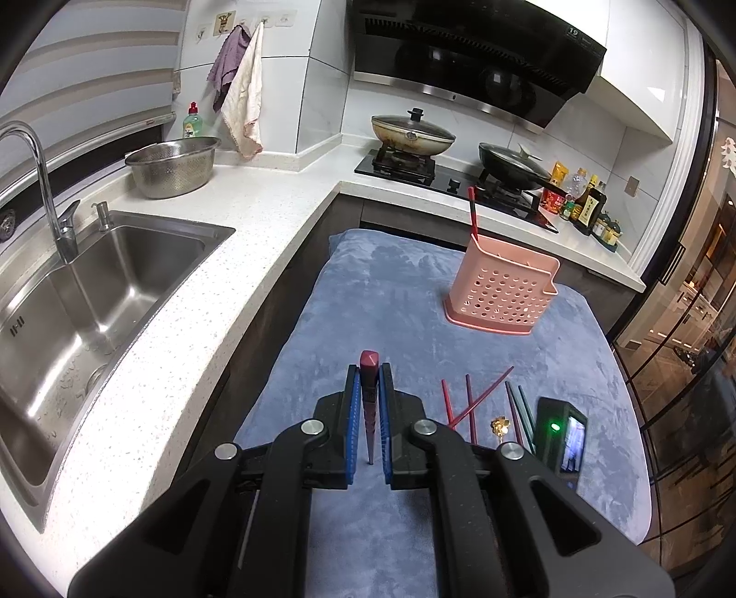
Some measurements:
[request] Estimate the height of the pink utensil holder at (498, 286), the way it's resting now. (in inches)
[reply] around 5.7 inches
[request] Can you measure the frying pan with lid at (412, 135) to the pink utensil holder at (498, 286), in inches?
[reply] around 25.6 inches
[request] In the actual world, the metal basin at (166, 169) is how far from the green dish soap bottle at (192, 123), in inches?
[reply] around 11.5 inches
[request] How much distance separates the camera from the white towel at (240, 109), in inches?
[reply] around 23.2 inches
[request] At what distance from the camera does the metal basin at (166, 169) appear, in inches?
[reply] around 18.7 inches
